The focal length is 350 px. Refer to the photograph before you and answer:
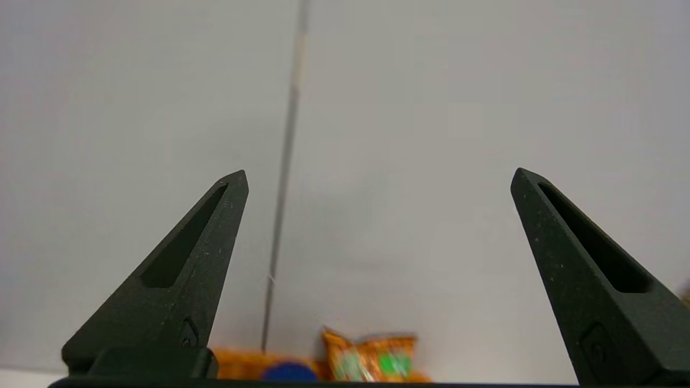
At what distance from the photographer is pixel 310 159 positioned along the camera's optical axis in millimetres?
299

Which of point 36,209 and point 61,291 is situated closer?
point 36,209

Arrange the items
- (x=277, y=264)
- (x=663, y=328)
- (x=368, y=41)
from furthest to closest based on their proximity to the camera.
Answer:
1. (x=277, y=264)
2. (x=368, y=41)
3. (x=663, y=328)

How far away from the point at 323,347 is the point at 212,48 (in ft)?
1.031

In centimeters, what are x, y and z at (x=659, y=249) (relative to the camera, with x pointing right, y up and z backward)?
(31.4, -5.2, -35.1)

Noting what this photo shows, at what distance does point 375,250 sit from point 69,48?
285 mm

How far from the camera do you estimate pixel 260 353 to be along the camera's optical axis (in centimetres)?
39.5

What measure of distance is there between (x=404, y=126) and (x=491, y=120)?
0.236ft

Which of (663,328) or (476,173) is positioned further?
(476,173)

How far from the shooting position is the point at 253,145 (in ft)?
0.962

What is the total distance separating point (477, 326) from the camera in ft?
1.232

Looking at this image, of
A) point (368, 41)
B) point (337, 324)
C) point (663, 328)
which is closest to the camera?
point (663, 328)

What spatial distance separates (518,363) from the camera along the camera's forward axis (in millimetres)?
414

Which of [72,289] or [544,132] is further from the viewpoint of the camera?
[72,289]

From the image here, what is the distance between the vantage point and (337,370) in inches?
13.75

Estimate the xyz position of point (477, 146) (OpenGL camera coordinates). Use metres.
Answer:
(0.109, 0.044, -0.294)

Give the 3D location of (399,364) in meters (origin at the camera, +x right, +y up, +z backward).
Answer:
(0.051, -0.167, -0.351)

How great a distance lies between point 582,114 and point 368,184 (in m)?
0.185

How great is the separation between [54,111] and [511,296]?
0.436m

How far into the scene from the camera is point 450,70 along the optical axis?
0.866 feet

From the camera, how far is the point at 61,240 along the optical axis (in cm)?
31.6

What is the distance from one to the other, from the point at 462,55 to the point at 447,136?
0.063 m

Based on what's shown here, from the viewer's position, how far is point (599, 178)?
32.0cm
